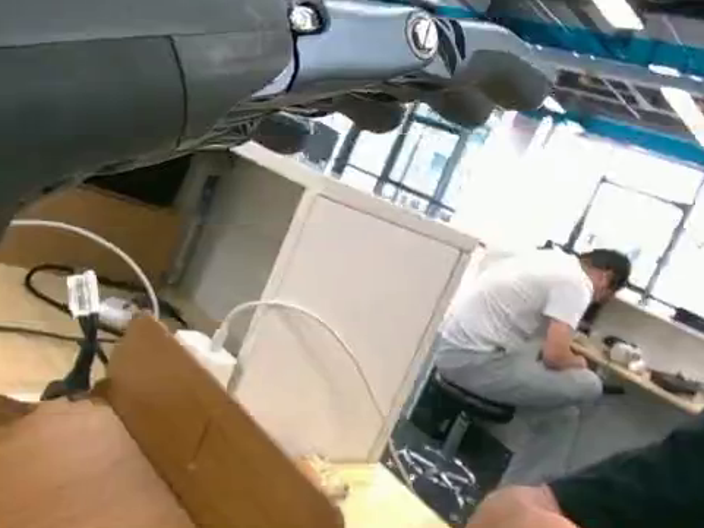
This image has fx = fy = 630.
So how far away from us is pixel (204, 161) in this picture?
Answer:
84.1 cm
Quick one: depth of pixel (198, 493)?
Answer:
28.7 cm
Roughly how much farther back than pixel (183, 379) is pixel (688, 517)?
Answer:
15.0 cm
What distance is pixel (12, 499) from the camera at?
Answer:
27.9 cm
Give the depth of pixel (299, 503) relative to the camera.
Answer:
24.7 cm
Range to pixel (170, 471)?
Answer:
30.4 cm
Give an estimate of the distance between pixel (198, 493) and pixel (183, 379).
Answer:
5.4 cm
